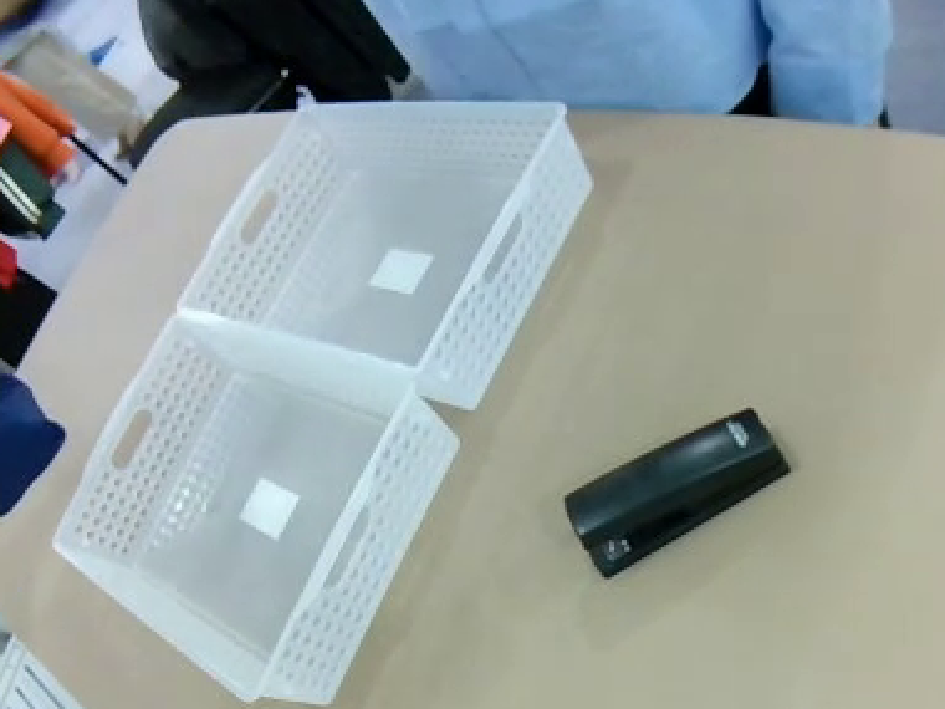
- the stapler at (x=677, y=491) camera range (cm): 45.7
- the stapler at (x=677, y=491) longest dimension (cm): 11.3
